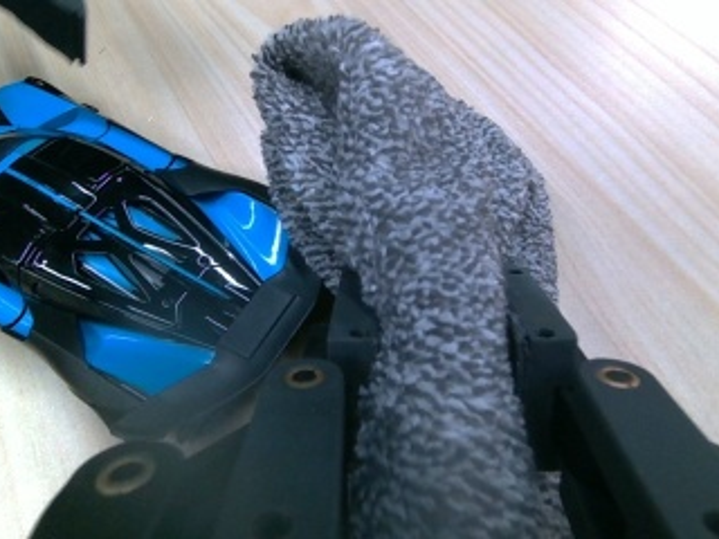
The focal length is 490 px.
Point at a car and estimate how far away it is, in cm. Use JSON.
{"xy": [108, 245], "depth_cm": 12.6}
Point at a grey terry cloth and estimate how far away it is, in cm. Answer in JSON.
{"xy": [410, 196], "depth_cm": 8.8}
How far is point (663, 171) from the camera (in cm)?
16.1
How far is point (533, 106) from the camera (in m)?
0.176
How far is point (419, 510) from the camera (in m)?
0.063
